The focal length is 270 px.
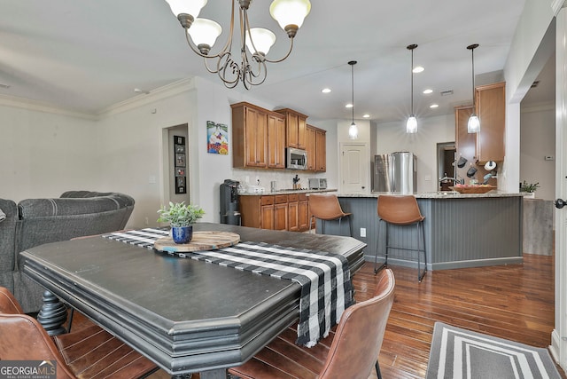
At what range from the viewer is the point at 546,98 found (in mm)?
5266

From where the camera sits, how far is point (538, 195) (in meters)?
5.71

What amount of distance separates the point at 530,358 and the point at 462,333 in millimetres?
351

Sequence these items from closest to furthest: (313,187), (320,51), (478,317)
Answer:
1. (478,317)
2. (320,51)
3. (313,187)

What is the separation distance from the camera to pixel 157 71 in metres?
3.98

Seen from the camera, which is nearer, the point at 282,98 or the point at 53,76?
the point at 53,76

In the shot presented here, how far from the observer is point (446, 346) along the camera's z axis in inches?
68.1

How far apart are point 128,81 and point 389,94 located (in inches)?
180

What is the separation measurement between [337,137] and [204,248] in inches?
250

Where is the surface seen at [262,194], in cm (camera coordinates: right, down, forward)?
(-36, 9, 468)

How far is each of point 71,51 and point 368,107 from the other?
523cm

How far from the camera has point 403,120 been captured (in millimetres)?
7016

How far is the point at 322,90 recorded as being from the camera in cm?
490

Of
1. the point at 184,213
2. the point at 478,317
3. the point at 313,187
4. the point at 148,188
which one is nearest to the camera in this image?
the point at 184,213

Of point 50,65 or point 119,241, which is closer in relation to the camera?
point 119,241

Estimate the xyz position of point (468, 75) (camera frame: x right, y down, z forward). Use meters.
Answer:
(2.91, -1.80, 4.27)

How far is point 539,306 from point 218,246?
2.70 m

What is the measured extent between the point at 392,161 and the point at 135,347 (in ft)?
21.8

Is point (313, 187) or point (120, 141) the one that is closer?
point (120, 141)

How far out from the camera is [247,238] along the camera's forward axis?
1.53m

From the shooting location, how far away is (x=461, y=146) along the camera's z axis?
4879 millimetres

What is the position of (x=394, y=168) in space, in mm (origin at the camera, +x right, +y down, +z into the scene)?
(2659, -509, 6484)

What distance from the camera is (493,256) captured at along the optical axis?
10.9 ft
